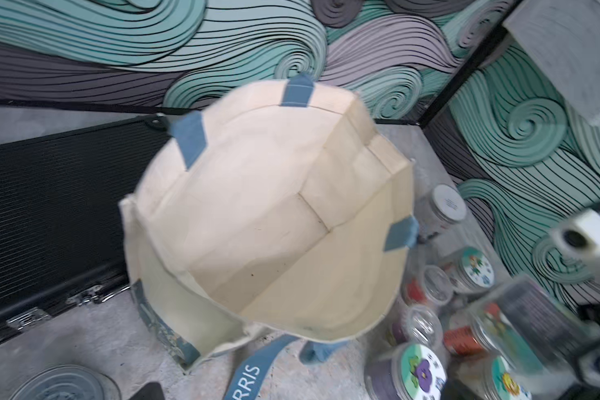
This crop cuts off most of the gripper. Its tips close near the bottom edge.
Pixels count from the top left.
How much farther forward along the tool axis is the black case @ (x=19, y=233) than the fingertips (centimetres)? Just the number.
=> 20.6
How far across, left or right, is the black case from the jaws (centimetres)?
=> left 30.9
Moving forward 70 centimeters along where it's aimed, does the hand stay short of the canvas bag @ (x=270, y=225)?
=> Nope
Is the canvas bag positioned to the left or right of the gripper in this frame?
=> left
